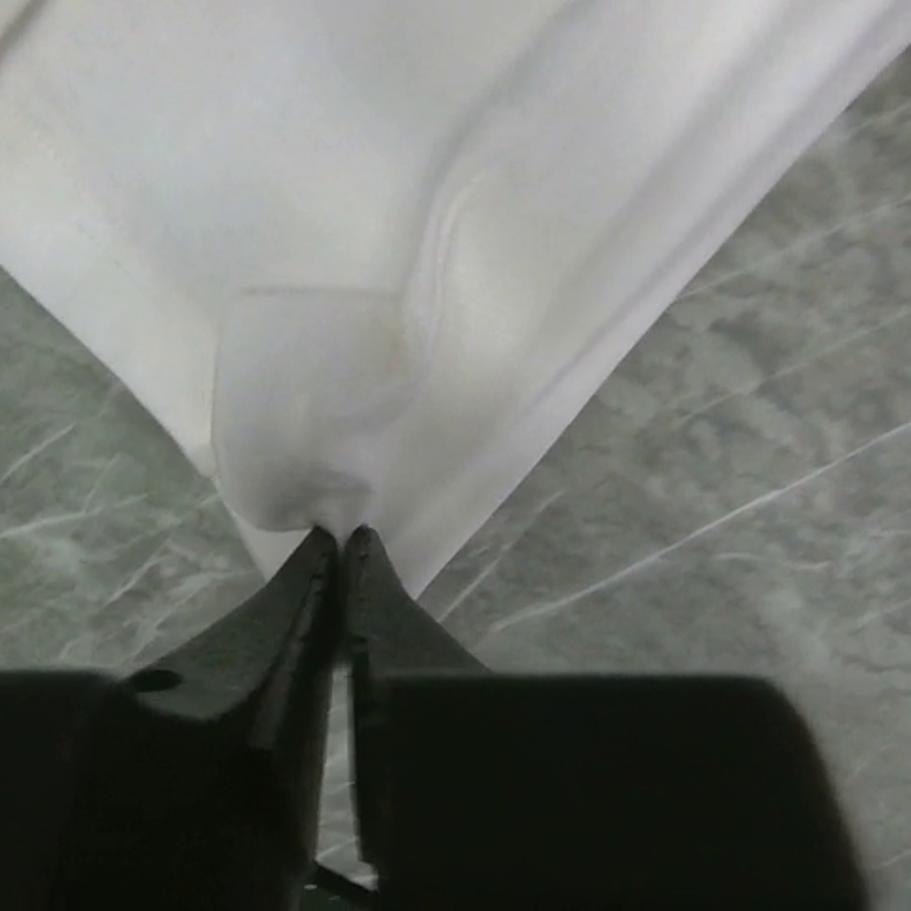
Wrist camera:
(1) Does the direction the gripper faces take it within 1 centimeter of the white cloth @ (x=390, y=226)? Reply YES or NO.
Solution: NO
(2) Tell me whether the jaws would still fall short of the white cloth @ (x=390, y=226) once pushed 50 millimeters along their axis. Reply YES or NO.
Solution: YES
